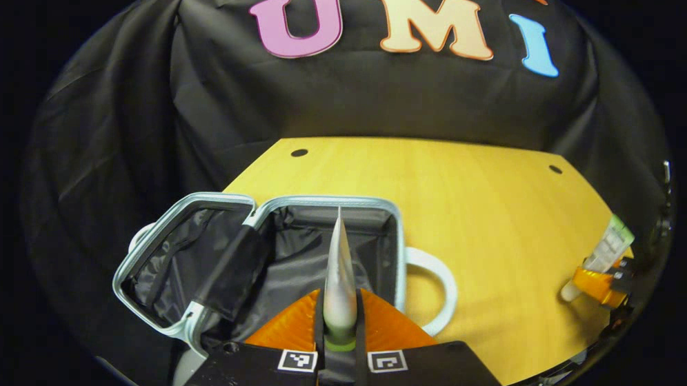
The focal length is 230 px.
What's the distance to the small pale-blue suitcase at column 397, row 253 from the camera position?
Answer: The depth is 24.8 centimeters.
Check which of the spot at column 228, row 165 and the wooden table at column 496, row 225 is farther from the camera.
Answer: My answer is the spot at column 228, row 165.
Need depth of the spot at column 238, row 202 from the camera.
Answer: Looks like 39.2 centimeters.
How far does the camera sit from the spot at column 342, row 142?
Answer: I'd say 72.0 centimeters.
Which one is closer to the lens, the spot at column 450, row 89 or the spot at column 493, row 326, in this image?
Answer: Closer: the spot at column 493, row 326
Tell me the distance between the camera and the spot at column 534, row 198.
Answer: Looks like 38.7 centimeters.
The spot at column 230, row 75 is how far from the camera?
Answer: Close to 60.7 centimeters.
If you measured straight from the small pale-blue suitcase at column 397, row 253 to the spot at column 228, row 165 with a ruler, what would you get?
Answer: About 86.7 centimeters, straight-line.
